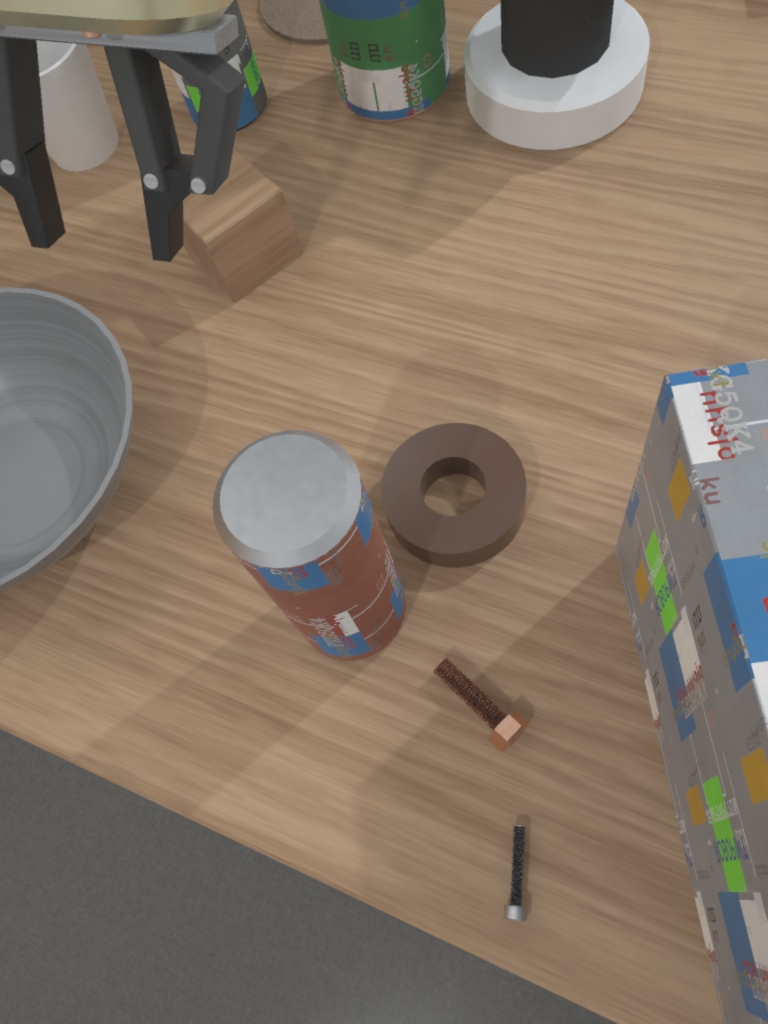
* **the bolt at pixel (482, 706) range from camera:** 366 mm
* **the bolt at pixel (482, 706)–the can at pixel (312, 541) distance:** 135 mm
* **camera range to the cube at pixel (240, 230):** 458 mm
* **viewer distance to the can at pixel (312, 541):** 276 mm
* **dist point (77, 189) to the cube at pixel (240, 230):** 171 mm
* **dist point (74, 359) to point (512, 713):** 302 mm
